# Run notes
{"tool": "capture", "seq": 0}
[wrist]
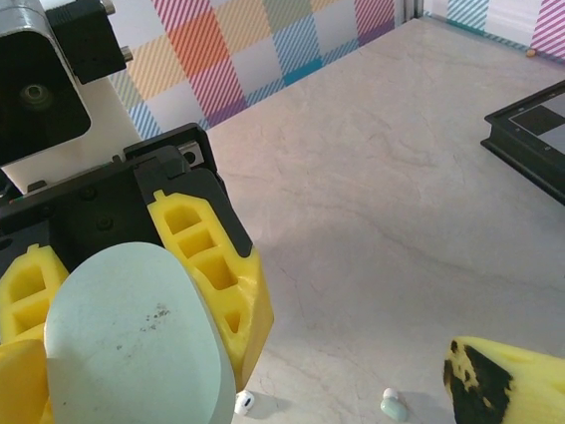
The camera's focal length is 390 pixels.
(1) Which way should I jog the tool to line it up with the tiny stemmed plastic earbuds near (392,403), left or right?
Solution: right
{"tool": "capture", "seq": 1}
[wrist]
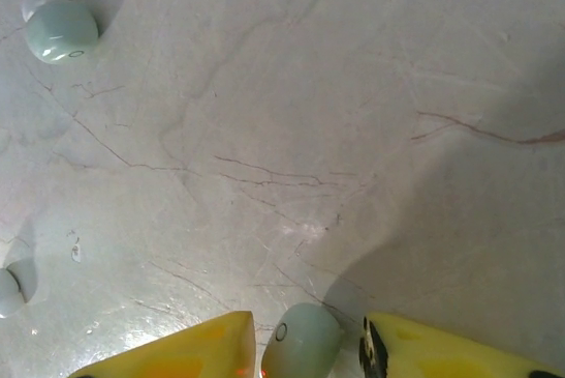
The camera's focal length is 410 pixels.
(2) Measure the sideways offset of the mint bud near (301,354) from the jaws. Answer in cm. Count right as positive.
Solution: -0.2
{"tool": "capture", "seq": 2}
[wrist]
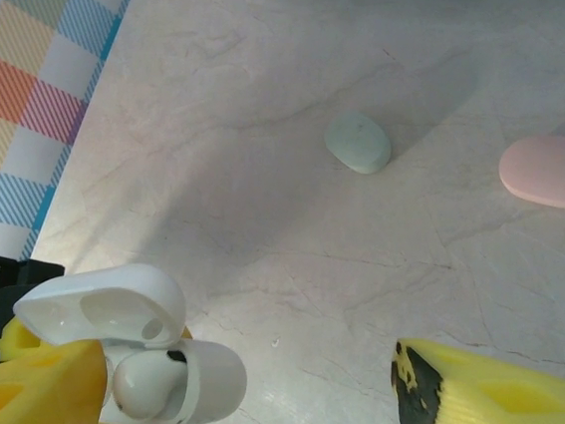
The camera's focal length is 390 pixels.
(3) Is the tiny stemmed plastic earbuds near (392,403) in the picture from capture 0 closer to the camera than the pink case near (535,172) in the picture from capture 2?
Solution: No.
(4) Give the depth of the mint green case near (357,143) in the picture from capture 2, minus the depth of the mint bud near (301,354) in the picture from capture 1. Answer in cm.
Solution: 23.5
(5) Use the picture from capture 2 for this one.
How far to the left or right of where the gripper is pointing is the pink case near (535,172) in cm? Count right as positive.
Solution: 18.3
